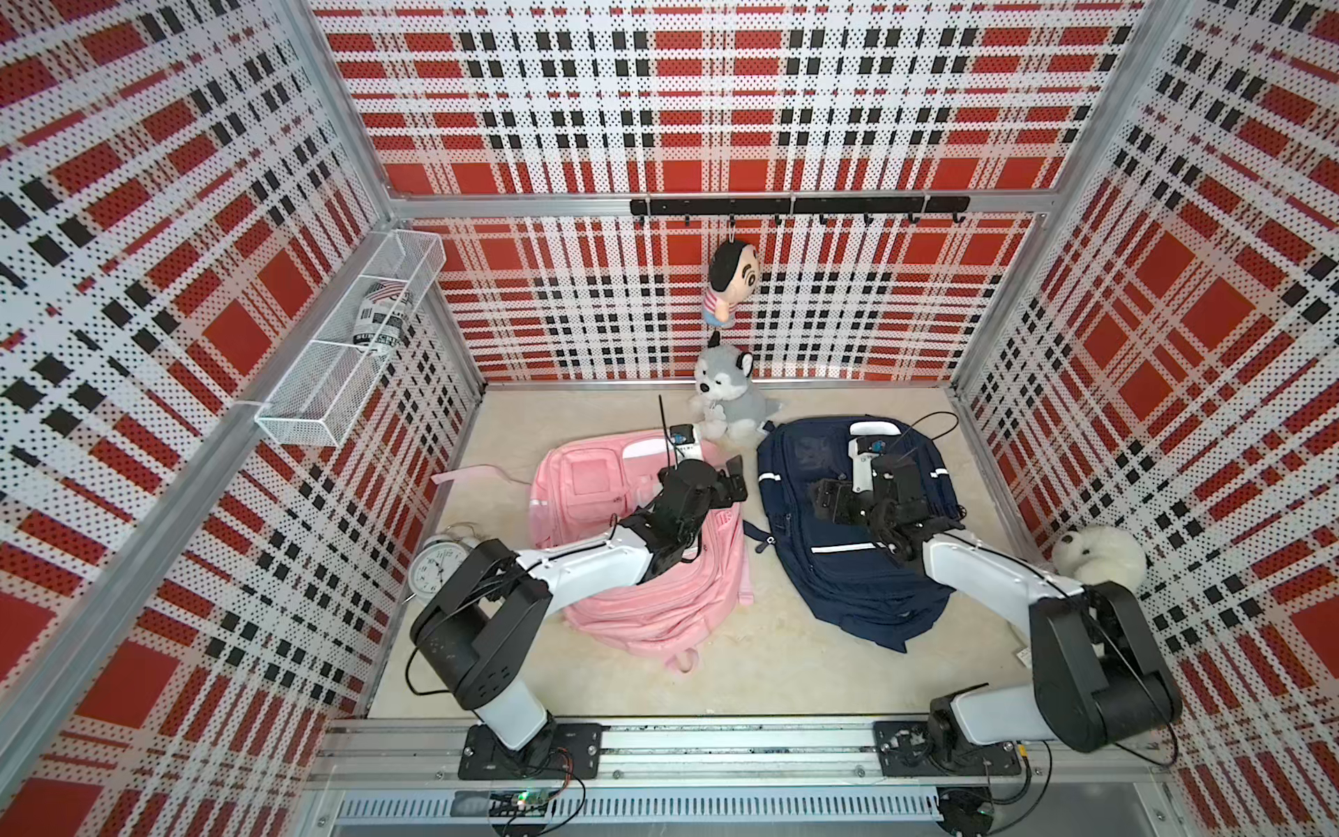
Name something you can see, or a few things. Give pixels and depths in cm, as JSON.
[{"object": "black-haired hanging doll", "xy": [735, 264], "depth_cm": 92.0}]
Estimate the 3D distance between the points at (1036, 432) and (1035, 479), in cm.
9.3
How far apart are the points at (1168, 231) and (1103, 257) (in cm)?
11.6
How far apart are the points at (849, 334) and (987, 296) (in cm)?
29.3
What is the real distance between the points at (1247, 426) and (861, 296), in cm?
64.9
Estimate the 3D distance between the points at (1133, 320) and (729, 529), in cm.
72.4
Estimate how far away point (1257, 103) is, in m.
0.612
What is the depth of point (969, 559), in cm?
57.6
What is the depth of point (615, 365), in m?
1.265
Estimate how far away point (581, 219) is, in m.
0.956
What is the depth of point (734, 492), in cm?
80.9
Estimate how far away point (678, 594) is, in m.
0.857
